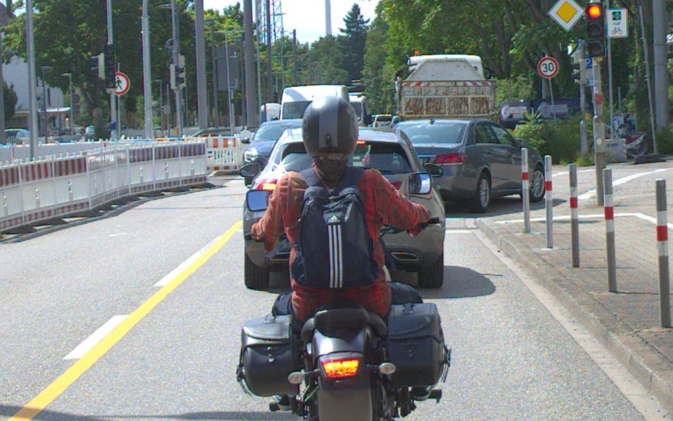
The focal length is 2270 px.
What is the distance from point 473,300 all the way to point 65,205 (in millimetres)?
17936

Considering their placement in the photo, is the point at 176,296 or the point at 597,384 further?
the point at 176,296

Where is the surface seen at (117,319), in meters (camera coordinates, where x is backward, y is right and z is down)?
(-17.45, -1.68, 0.83)

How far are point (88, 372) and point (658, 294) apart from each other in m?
5.51

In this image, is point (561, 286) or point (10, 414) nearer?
point (10, 414)

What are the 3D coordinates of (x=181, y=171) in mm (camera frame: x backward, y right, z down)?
(-47862, -3267, -822)

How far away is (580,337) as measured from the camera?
1580cm

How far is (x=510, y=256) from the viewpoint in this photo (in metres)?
24.5

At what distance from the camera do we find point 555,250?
77.7 feet

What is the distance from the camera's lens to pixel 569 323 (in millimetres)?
16757

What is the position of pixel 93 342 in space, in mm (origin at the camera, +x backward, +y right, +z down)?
(-15969, -1701, 916)

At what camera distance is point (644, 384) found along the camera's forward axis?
13.2m

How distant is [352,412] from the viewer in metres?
8.61

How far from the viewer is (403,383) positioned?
8615 mm

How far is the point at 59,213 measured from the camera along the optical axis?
117ft

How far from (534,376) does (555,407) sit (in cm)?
133

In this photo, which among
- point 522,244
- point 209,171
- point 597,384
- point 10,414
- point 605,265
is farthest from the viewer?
point 209,171

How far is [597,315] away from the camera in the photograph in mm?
17090

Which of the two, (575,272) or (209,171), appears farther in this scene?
(209,171)

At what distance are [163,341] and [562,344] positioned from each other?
108 inches

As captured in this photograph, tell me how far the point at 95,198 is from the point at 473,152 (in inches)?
280

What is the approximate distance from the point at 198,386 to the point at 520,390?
6.16ft

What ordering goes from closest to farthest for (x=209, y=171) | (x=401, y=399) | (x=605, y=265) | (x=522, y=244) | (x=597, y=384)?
1. (x=401, y=399)
2. (x=597, y=384)
3. (x=605, y=265)
4. (x=522, y=244)
5. (x=209, y=171)
